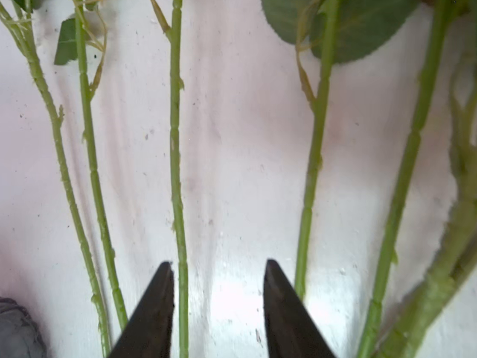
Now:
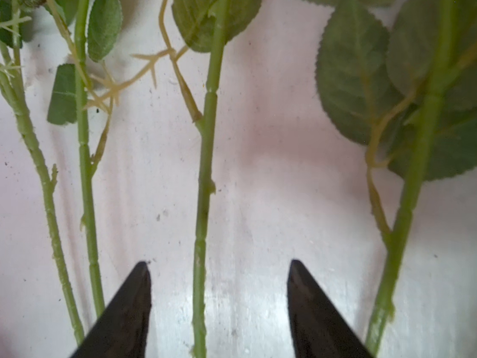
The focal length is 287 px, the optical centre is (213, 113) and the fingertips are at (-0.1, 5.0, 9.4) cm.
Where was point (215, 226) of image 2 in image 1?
[191, 135]
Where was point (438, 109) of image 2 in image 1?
out of view
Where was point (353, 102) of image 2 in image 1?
[289, 13]
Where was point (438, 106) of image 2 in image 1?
out of view
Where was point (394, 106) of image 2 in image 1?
[309, 1]
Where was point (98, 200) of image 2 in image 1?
[97, 129]
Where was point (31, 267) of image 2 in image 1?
[43, 203]
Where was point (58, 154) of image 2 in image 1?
[64, 97]
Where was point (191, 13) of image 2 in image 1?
out of view
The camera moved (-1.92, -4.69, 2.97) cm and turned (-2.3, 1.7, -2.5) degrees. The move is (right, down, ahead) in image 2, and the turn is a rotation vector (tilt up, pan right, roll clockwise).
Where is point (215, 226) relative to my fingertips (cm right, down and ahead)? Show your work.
Same point in image 1: (191, 135)
Lens distortion: small
With the camera's turn undone = (191, 135) rotated by (2.3, -1.7, 2.5) degrees = (182, 122)
Disparity in y = 122 - 226 = -104 px
Pixels from centre = 122 - 113 = 9 px
Depth = (focal length * move down - pixels from centre * move ahead) / disparity = (287 * (-4.69) - 9 * 2.97) / (-104) = (-1346.03 - 26.73) / (-104) = -1372.76 / (-104) = 13.2 cm
Right of the camera ≈ 0.1 cm
Down from the camera ≈ 4.9 cm
From the fingertips = (right, down, depth) - fingertips = (0.1, 4.9, 13.2) - (-0.1, 5.0, 9.4) = (0.2, -0.1, 3.8) cm
Between the fingers? no
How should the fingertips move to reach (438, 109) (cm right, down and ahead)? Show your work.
Same point in image 1: out of view, so can't triangulate
Estimated depth ≈ 9.0 cm
Right of the camera = (x - centre x) * depth / focal length = (438 - 213) * 9.0 / 287 = 7.1 cm
Down from the camera = (y - centre y) * depth / focal length = (109 - 113) * 9.0 / 287 = -0.1 cm
From the fingertips = (right, down, depth) - fingertips = (7.1, -0.1, 9.0) - (-0.1, 5.0, 9.4) = (7.2, -5.1, -0.4) cm
Between the fingers? no
